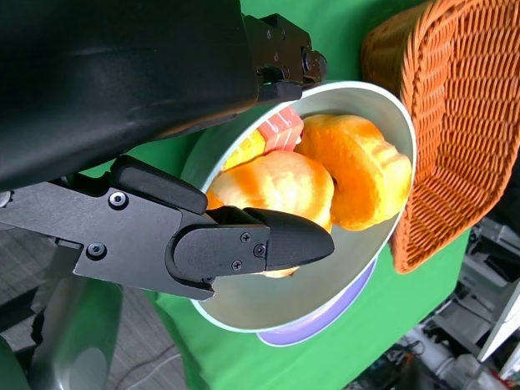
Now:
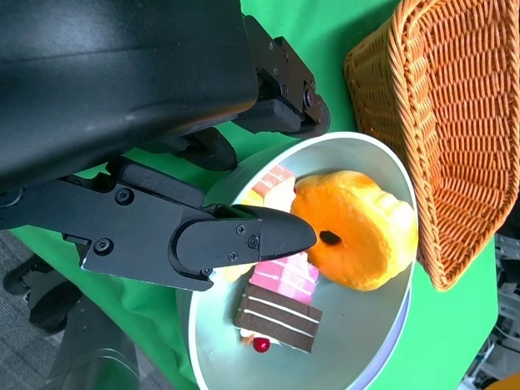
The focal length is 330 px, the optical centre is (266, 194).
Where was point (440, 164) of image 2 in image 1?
[437, 153]
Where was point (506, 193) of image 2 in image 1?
[490, 194]
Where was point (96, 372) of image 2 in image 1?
[85, 283]
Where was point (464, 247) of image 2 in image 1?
[434, 237]
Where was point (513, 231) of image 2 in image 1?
[496, 215]
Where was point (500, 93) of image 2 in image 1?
[514, 99]
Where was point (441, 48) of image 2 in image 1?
[471, 37]
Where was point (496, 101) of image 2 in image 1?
[508, 106]
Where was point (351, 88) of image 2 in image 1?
[365, 70]
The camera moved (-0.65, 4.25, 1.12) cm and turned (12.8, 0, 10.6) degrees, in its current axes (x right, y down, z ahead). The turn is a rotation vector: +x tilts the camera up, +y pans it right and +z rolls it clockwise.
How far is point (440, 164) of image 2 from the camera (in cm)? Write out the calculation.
In image 1: (437, 153)
Lens distortion: small
With the camera's turn undone = (437, 153) rotated by (-12.8, 0, -10.6) degrees = (431, 196)
Disparity in y = 196 - 164 = 32 px
Pixels from centre = 196 - 194 = 2 px
Depth = (focal length * move down - pixels from centre * move ahead) / disparity = (330 * 4.25 - 2 * 1.12) / 32 = (1402.5 - 2.24) / 32 = 1400.26 / 32 = 43.8 cm
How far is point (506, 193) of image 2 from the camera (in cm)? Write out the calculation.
In image 1: (490, 194)
Lens distortion: small
With the camera's turn undone = (490, 194) rotated by (-12.8, 0, -10.6) degrees = (495, 226)
Disparity in y = 226 - 193 = 33 px
Pixels from centre = 226 - 194 = 32 px
Depth = (focal length * move down - pixels from centre * move ahead) / disparity = (330 * 4.25 - 32 * 1.12) / 33 = (1402.5 - 35.84) / 33 = 1366.66 / 33 = 41.4 cm
